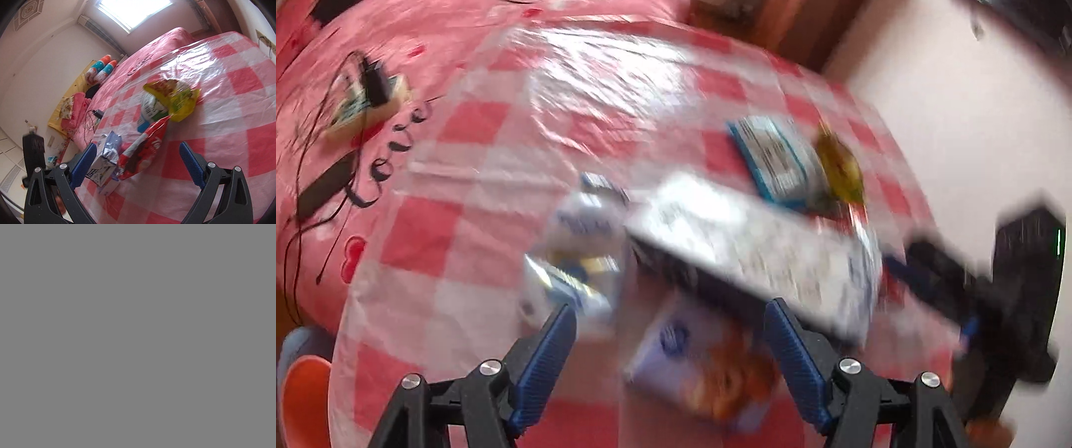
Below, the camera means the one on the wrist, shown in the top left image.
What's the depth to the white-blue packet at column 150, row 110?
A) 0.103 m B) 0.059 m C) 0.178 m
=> C
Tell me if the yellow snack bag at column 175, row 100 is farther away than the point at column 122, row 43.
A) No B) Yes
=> A
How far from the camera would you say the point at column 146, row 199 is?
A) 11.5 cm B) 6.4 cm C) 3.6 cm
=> A
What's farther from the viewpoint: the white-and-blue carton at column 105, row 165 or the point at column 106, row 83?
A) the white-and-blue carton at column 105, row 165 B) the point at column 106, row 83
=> B
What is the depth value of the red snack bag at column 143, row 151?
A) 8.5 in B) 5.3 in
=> B
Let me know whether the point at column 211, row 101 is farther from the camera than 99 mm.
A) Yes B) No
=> A
